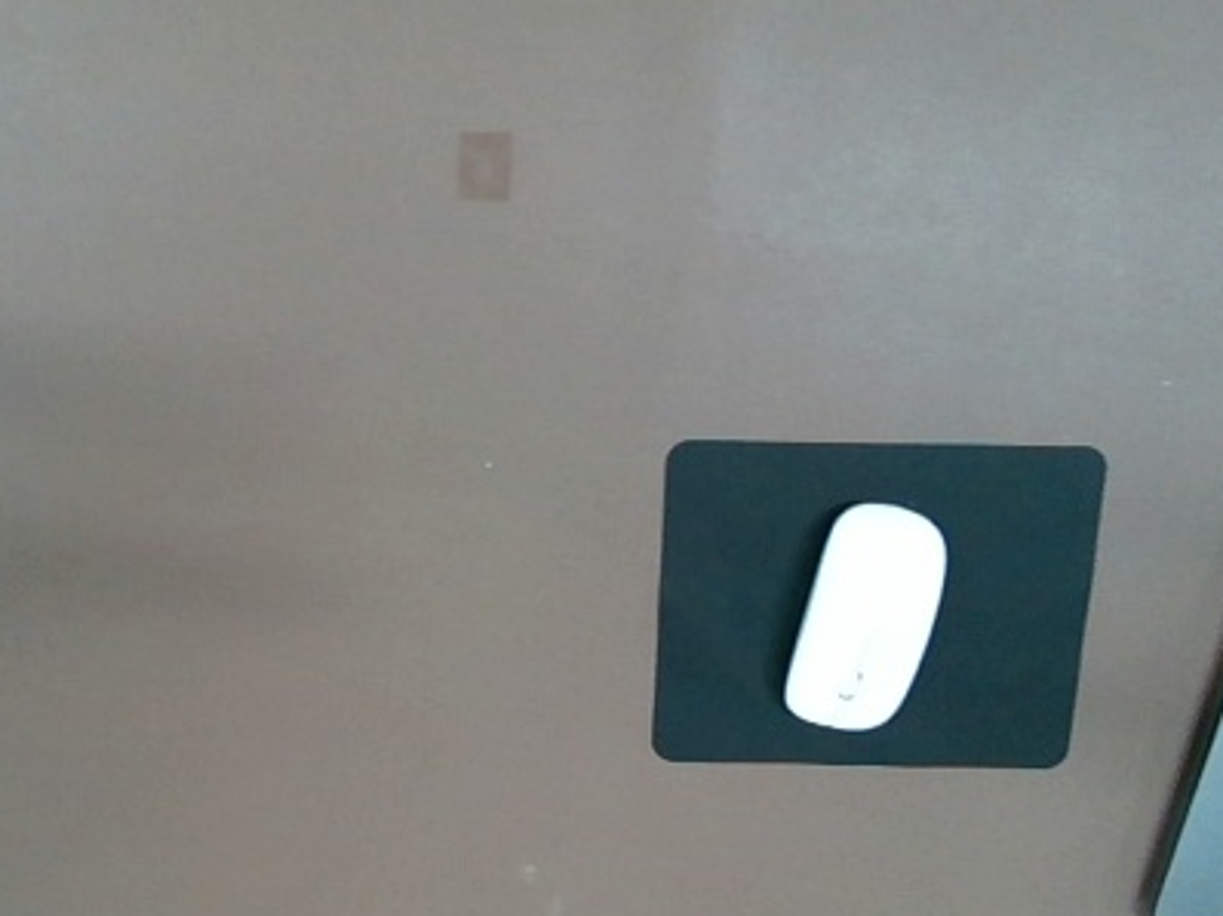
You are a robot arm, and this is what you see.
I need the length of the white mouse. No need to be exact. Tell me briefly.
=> Around 4 inches long.
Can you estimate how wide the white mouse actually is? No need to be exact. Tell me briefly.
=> Roughly 2 inches.
